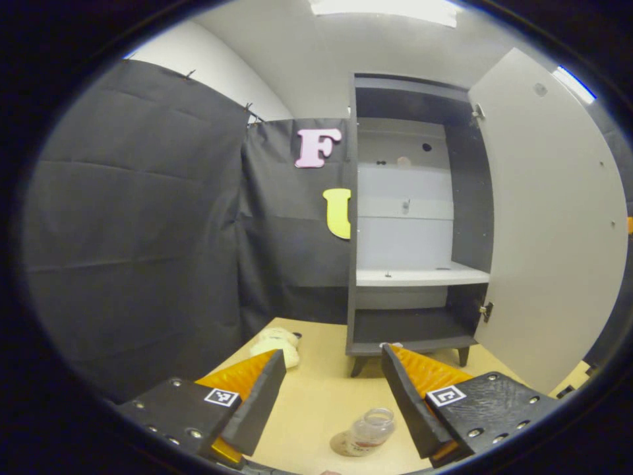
Input: Report the depth value at the dark grey cabinet at pixel 417,218. [inches]
Output: 27
Input: I want to know how far point 283,235 is from the camera. [inches]
Output: 43
Input: the depth at the cream plush toy at pixel 274,343 in inches?
Output: 21
Input: From where this photo was taken, how far away is point 466,187 in inches?
Output: 22
Input: Straight-line distance, the cream plush toy at pixel 274,343 to point 444,109 in inches?
Output: 40
